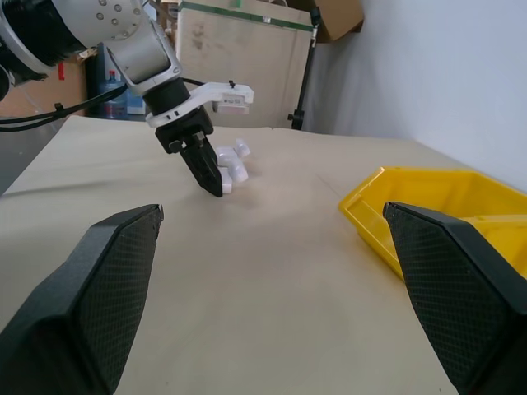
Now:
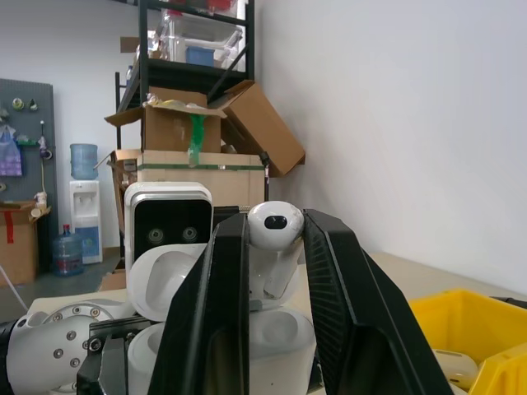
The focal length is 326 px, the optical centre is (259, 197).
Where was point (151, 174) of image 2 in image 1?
[190, 16]
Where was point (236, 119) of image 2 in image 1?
out of view
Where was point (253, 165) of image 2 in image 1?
[301, 24]
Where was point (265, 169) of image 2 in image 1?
[313, 29]
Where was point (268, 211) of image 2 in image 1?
moved
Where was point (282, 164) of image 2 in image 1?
[334, 28]
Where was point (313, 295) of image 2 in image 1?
on the gripper
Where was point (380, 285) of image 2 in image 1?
on the gripper
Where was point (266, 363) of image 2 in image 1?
moved
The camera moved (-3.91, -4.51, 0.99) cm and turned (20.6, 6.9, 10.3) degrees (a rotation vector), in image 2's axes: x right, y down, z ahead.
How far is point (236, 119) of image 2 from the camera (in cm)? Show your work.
Match in image 1: out of view, so can't triangulate
Estimated depth ≈ 103.7 cm
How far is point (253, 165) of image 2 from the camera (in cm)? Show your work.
Match in image 1: (301, 24)
Lens distortion: small
Corrected for the turn = (301, 24) rotated by (-20.6, -6.9, -10.3) degrees = (241, 154)
Parallax in x = 241 - 253 = -12 px
Pixels from centre = 241 - 259 = -18 px
Depth = (focal length × move right - pixels from centre × move ahead) / parallax = (326 × (-3.91) - (-18) × 0.99) / (-12) = (-1274.66 - (-17.82)) / (-12) = -1256.84 / (-12) = 104.7 cm
